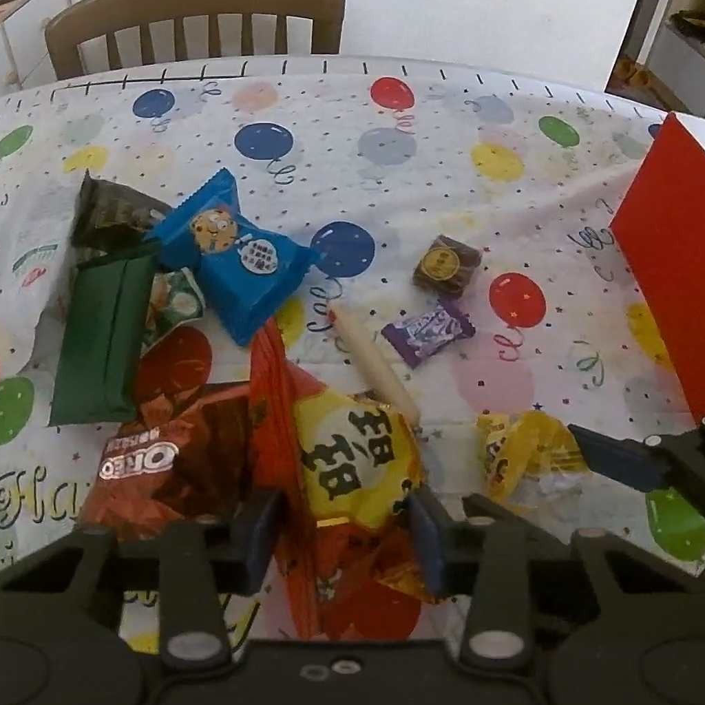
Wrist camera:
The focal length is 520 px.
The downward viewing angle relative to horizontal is 57 deg.
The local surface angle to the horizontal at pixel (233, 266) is 32 deg.
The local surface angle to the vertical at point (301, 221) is 90 deg.
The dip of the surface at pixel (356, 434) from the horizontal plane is 13 deg.
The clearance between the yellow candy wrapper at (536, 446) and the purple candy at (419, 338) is 4.5 centimetres.
